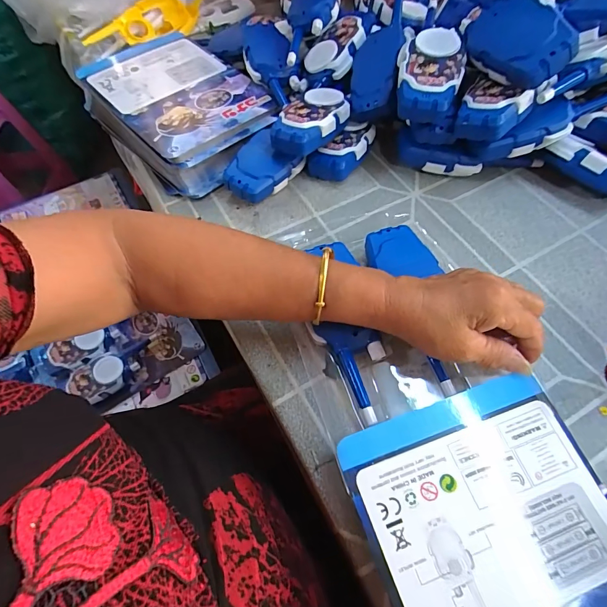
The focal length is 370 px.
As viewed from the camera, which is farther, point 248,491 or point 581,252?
point 581,252

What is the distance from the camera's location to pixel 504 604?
23.1 centimetres

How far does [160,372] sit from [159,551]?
48.1cm

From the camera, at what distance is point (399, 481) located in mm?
266

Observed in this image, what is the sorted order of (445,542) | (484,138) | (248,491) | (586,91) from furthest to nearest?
(586,91)
(484,138)
(248,491)
(445,542)

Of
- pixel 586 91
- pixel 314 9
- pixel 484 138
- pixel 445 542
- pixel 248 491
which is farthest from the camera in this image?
pixel 314 9

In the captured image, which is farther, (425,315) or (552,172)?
(552,172)

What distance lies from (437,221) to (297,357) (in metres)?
0.229

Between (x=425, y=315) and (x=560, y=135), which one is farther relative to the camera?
(x=560, y=135)

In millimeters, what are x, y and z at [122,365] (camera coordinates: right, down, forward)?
(-297, 102, 615)

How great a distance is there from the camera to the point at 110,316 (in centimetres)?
28.7

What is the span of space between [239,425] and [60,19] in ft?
2.686

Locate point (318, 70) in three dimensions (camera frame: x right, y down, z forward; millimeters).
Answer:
(18, -291, 467)

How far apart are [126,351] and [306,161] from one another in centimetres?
43.8

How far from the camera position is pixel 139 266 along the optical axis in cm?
27.2

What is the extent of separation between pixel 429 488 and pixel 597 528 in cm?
11.2

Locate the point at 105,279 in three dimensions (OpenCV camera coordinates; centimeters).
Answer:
(-13.9, -1.7, 26.3)

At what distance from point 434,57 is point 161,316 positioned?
56.4cm

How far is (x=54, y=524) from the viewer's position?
166 millimetres

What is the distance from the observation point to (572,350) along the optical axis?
1.140 ft

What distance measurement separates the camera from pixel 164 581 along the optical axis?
187 mm

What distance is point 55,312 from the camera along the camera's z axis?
9.40 inches

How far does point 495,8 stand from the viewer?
364mm
